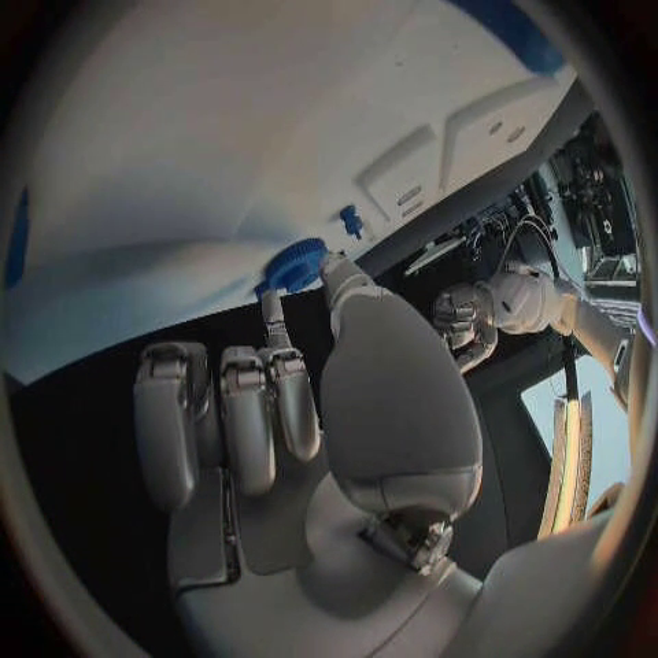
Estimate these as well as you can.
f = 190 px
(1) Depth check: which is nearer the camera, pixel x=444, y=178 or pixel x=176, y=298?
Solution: pixel x=176, y=298
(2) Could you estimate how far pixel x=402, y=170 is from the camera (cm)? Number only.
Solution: 9.5
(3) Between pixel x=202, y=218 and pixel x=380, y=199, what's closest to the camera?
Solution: pixel x=202, y=218
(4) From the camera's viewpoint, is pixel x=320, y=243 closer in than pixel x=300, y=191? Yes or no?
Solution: No
